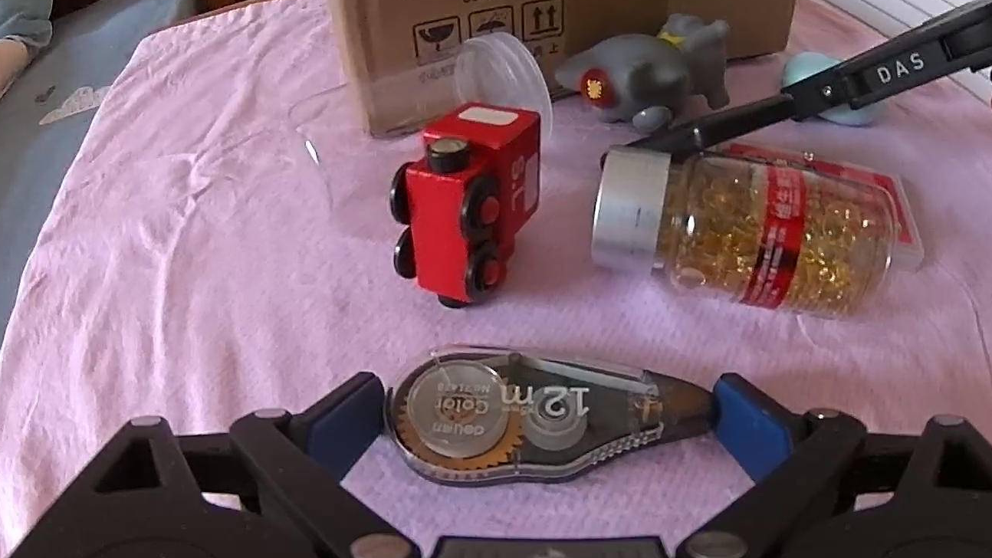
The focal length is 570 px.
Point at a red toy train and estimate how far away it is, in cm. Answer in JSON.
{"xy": [463, 203], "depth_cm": 14.9}
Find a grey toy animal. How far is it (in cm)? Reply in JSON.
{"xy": [638, 78], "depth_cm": 21.3}
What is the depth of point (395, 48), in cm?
21.9
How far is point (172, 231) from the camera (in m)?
0.204
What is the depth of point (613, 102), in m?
0.230
